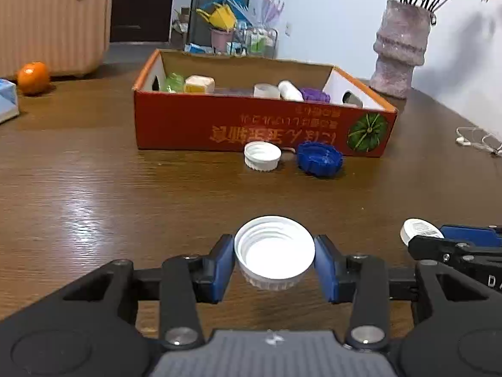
How wide does the hand have to open to take the blue cap at (319,159)? Measure in inches. No need to be exact.
=> 2 inches
The pink case at (43,16) is how far from the wooden table at (64,204)? Measure in inches. No need to be exact.
=> 17 inches
Length of the straight line joining the red cardboard box at (261,127) and the blue cap at (319,159)? Measure in inches. No need to be exact.
=> 3 inches
